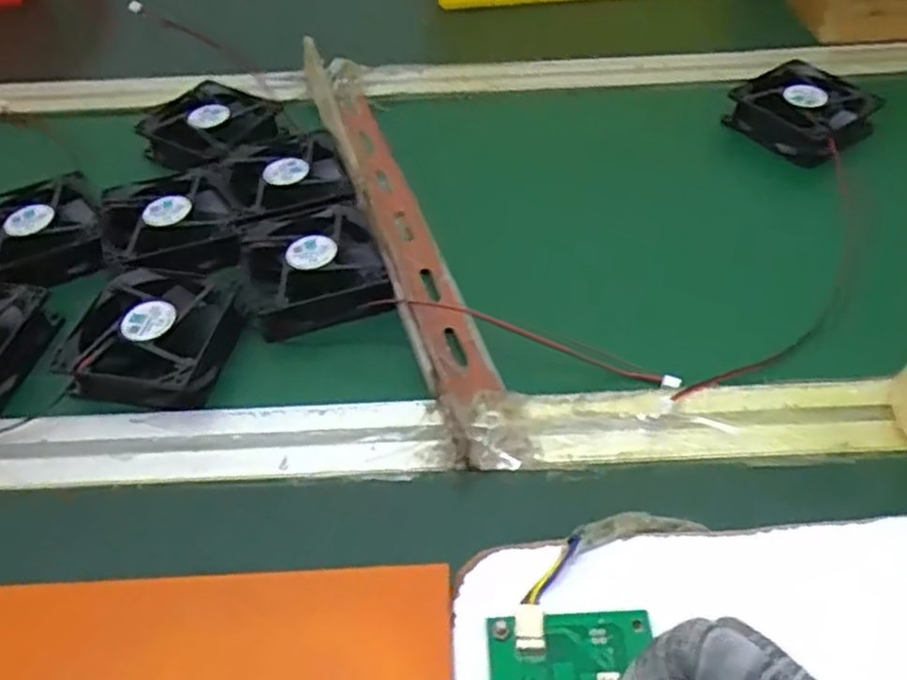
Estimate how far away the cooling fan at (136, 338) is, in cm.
41.4
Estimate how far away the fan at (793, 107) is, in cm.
53.1
